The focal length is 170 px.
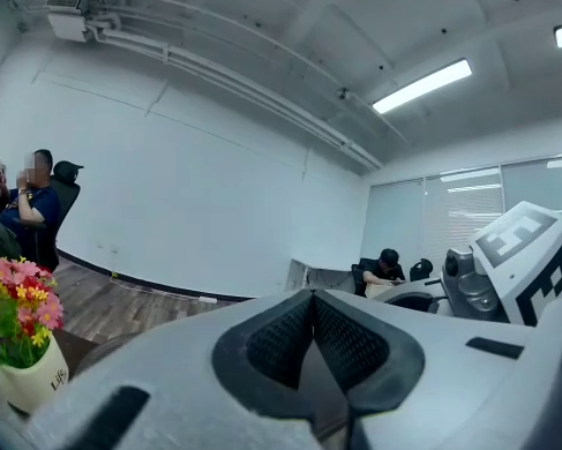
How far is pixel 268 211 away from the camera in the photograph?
8.295 ft

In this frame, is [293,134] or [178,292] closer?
[178,292]

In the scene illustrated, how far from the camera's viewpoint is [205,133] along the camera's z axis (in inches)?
83.66

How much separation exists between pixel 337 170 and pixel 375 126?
1179mm

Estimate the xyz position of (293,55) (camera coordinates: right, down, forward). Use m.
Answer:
(0.097, -2.617, 1.980)

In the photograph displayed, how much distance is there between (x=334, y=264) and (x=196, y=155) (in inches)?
108.47

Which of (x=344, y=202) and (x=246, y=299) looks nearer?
(x=246, y=299)

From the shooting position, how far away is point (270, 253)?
2576 mm

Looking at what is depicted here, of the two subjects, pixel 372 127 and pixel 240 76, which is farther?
pixel 372 127

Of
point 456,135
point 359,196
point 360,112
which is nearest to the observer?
point 456,135

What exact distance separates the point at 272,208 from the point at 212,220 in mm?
851

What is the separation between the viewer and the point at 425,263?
61.17 inches

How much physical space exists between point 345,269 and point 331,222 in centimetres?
84.9

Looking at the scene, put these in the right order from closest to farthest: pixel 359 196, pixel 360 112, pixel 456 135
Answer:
pixel 456 135, pixel 360 112, pixel 359 196

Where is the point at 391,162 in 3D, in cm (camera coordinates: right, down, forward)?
(200.4, -113.4, 262.8)

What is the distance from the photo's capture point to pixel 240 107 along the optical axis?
229.1cm

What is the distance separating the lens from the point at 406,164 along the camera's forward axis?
233.9cm

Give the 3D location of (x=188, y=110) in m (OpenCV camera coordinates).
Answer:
(-1.325, -1.524, 1.996)

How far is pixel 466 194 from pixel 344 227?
202.9 cm

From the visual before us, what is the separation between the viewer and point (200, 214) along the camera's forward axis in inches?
85.70

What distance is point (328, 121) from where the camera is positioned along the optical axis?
261.5 centimetres

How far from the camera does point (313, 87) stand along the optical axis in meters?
2.189

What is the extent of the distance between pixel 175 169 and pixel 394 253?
2.781 m
